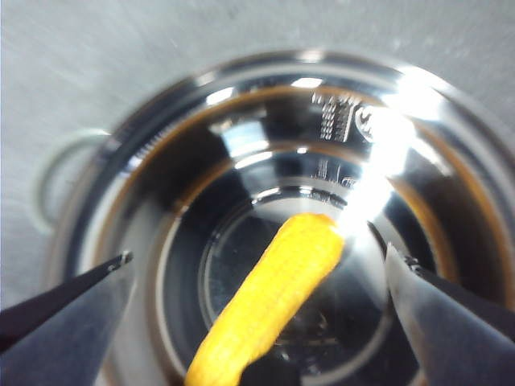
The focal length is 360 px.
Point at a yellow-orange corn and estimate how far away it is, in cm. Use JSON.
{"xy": [273, 301], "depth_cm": 20.6}
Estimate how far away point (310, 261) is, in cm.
21.2
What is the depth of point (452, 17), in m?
0.373
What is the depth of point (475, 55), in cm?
35.3
